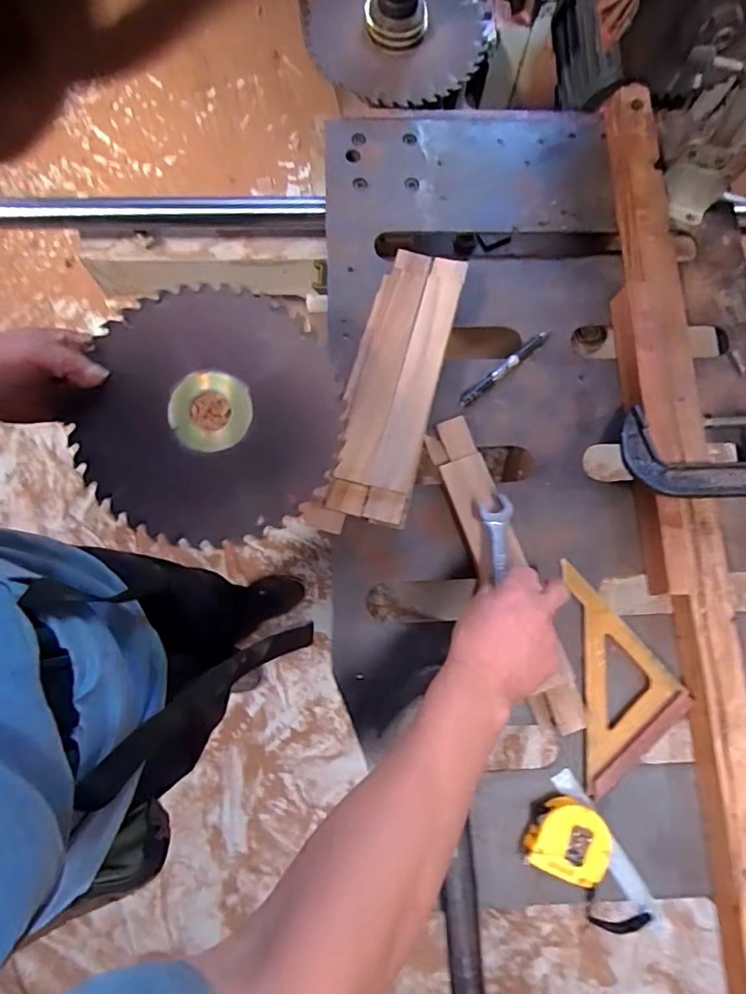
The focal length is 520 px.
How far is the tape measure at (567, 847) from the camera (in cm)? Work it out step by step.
Opposite edges: (527, 822), (611, 858)
Physical size across the line of sight ~ 8.7 cm
Apparent size = sqrt((611 - 527)**2 + (858 - 822)**2) = 91 px
Depth = focal length * physical size / apparent size = 520 * 8.7 / 91 = 49.7 cm
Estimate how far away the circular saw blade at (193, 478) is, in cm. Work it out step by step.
Opposite edges: (68, 418), (340, 418)
Physical size across the line of sight ~ 24.2 cm
Apparent size = 340 - 68 = 272 px
Depth = focal length * physical size / apparent size = 520 * 24.2 / 272 = 46.3 cm
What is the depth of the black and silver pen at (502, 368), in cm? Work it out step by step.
Opposite edges: (459, 405), (549, 332)
Physical size across the line of sight ~ 13.4 cm
Apparent size = sqrt((549 - 459)**2 + (405 - 332)**2) = 116 px
Depth = focal length * physical size / apparent size = 520 * 13.4 / 116 = 60.1 cm
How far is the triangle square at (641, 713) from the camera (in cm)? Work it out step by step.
Opposite edges: (566, 560), (595, 800)
Physical size across the line of sight ~ 24.8 cm
Apparent size = sqrt((595 - 566)**2 + (800 - 560)**2) = 242 px
Depth = focal length * physical size / apparent size = 520 * 24.8 / 242 = 53.3 cm
